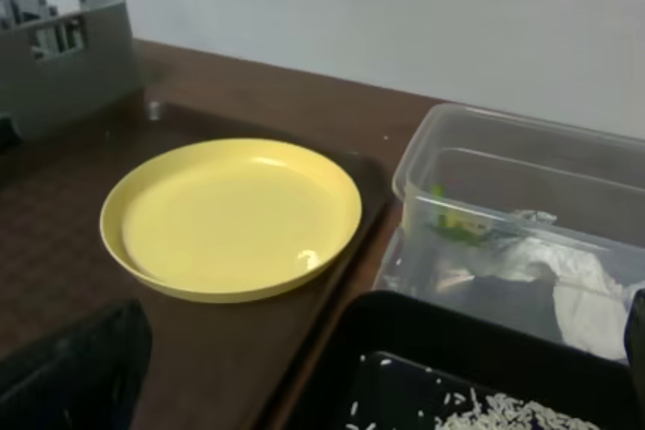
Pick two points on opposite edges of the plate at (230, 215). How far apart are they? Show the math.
Real size: about 18.3 cm
Opposite edges: (100, 220), (359, 220)
Apparent size = 359 - 100 = 259 px
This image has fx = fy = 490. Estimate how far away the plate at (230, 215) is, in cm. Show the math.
Depth = focal length * real size / apparent size = 490 * 18.3 / 259 = 34.6 cm
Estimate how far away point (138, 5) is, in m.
0.681
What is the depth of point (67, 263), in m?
0.323
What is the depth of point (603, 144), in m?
0.335
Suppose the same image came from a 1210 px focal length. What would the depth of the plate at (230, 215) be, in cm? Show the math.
Depth = focal length * real size / apparent size = 1210 * 18.3 / 259 = 85.5 cm
